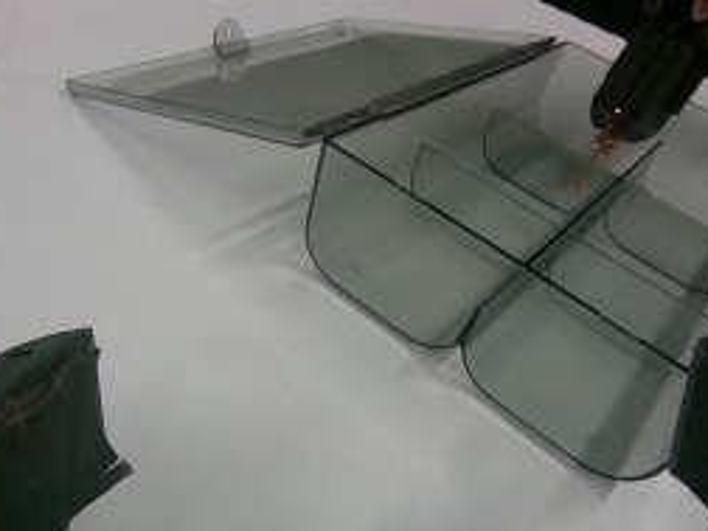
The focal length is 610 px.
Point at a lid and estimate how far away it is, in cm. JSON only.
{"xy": [214, 85], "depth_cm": 26.4}
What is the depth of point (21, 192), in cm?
19.5
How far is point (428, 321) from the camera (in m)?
0.177
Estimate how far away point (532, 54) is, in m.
0.257
